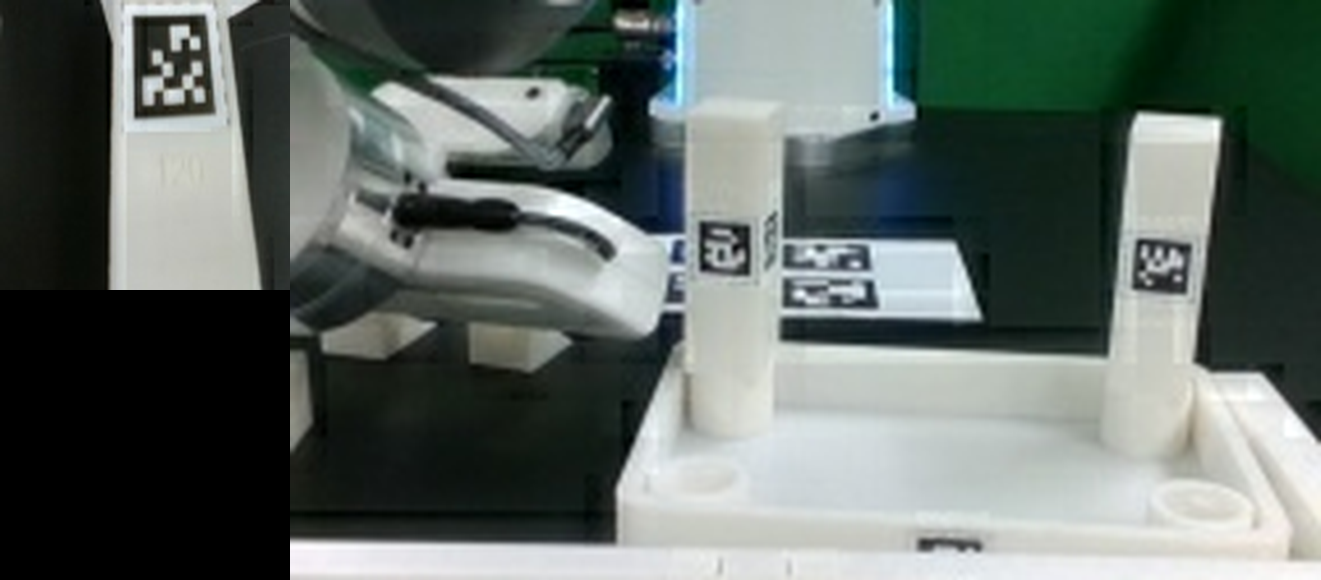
(1) whats closer to the camera the spot at pixel (222, 196) or the spot at pixel (72, 259)
Solution: The nearer one is the spot at pixel (222, 196).
(2) Tell me the distance from the viewpoint to the spot at pixel (154, 48). Answer in centimeters.
Solution: Close to 10.7 cm.
(3) What's the depth to the loose leg at (180, 201)? Answer in centimeters.
Solution: Close to 9.0 cm.
(4) Kindly provide the distance between the loose leg at (180, 201) and the spot at pixel (222, 196). Answer in centimeters.
Solution: I'd say 0.9 cm.
